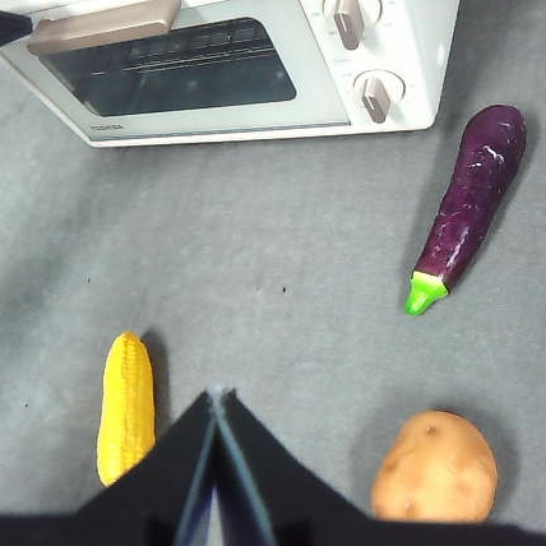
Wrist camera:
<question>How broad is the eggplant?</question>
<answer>3.8 cm.</answer>
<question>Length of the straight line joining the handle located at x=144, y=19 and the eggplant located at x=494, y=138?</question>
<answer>25.7 cm.</answer>
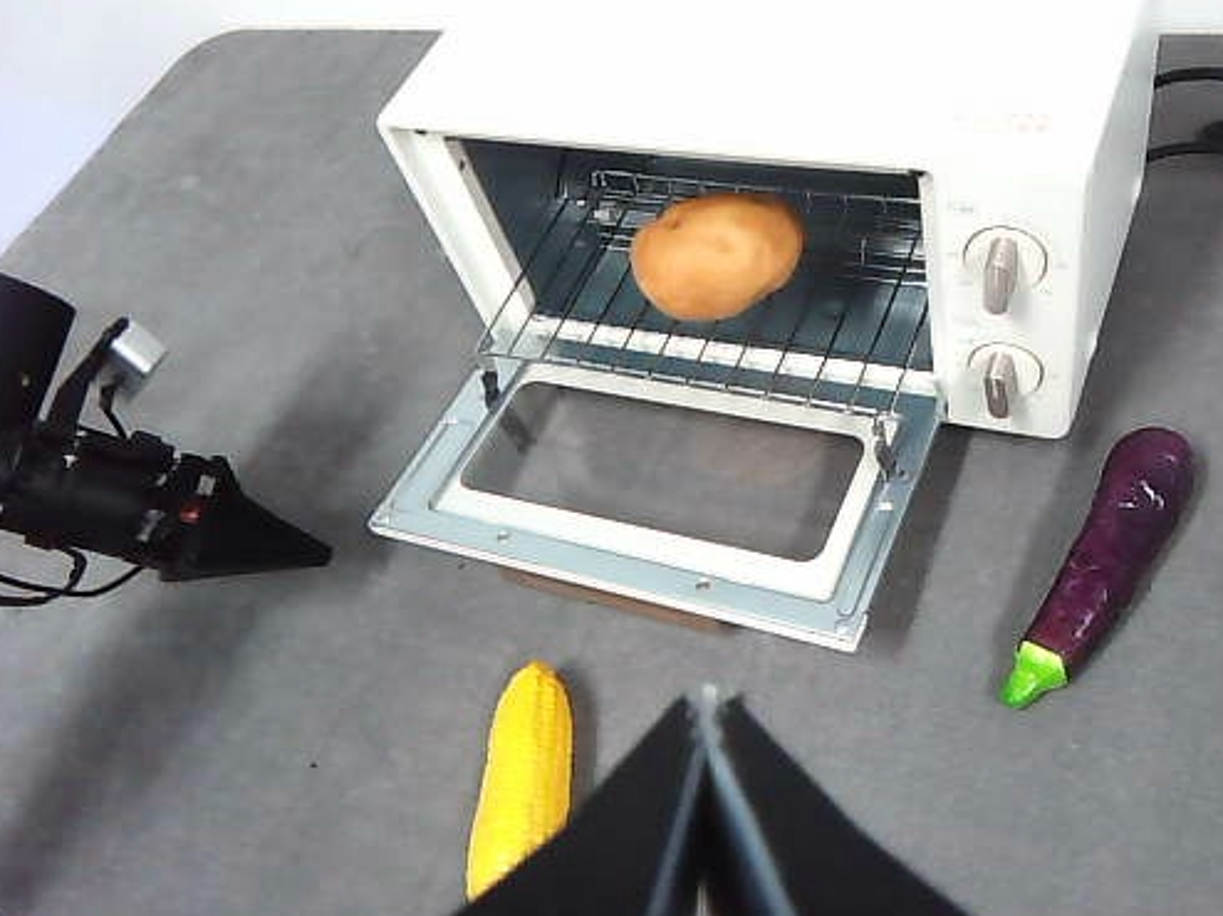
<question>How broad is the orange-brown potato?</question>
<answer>8.8 cm.</answer>
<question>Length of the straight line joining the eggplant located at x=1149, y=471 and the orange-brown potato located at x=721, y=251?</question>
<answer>24.1 cm.</answer>
